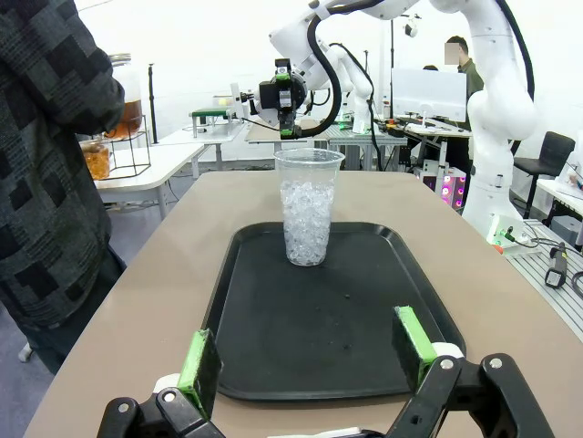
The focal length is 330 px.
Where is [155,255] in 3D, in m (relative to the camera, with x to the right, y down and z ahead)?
(-0.213, 0.049, 0.481)

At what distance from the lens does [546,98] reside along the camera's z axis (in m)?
2.325

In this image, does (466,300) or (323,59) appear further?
(323,59)

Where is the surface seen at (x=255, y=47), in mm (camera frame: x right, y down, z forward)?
(-388, -1858, 3127)

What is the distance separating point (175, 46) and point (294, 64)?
120.64 inches

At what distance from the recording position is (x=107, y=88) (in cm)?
41.4

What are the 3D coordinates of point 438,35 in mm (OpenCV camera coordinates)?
(1618, -2090, 2978)

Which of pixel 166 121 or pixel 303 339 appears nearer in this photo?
pixel 303 339

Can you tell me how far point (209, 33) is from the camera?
9.879 feet

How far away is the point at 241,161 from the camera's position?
3780 millimetres

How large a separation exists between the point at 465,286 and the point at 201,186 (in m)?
0.606

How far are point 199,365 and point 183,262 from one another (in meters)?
0.375

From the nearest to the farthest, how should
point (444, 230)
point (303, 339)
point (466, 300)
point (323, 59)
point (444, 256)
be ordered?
1. point (303, 339)
2. point (466, 300)
3. point (444, 256)
4. point (444, 230)
5. point (323, 59)

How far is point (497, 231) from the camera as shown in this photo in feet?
2.413

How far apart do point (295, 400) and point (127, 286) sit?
281 millimetres

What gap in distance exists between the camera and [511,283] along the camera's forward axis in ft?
1.315

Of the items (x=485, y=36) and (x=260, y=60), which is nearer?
(x=485, y=36)

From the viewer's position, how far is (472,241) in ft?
1.704

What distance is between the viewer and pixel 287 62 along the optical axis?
53.3cm

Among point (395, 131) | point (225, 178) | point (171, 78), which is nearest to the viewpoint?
point (225, 178)

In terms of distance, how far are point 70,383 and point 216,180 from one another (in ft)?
2.045

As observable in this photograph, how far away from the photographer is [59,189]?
1.274ft

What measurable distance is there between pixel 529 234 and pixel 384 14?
2.355ft
